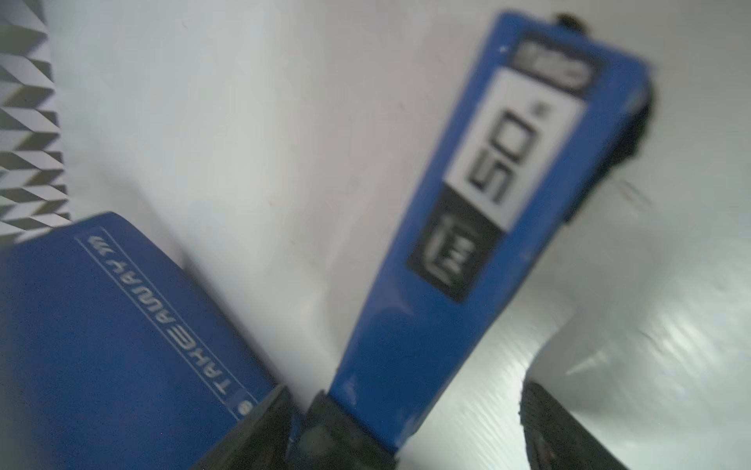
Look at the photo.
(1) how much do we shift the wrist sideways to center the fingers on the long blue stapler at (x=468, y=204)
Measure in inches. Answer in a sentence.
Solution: To be in line with the long blue stapler at (x=468, y=204), the fingertips should slide 0.5 in to the right.
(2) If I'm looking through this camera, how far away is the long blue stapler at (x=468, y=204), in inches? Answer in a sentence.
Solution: The picture puts the long blue stapler at (x=468, y=204) at a depth of 2.3 in.
